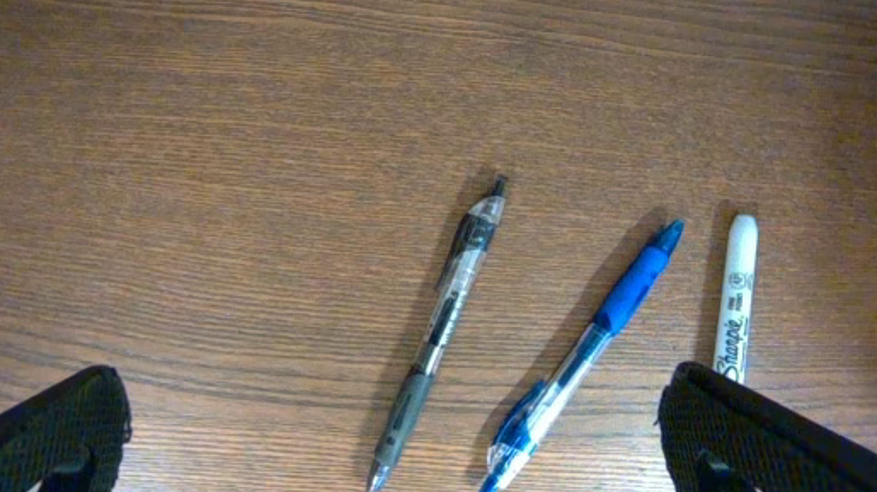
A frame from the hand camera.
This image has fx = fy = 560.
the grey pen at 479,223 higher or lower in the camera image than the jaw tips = higher
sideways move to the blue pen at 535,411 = 6 centimetres to the right
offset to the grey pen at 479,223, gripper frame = 3 centimetres to the right; 4 centimetres down; 13 centimetres forward
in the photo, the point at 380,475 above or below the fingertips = below
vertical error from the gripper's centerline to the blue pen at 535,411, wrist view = 11 centimetres down
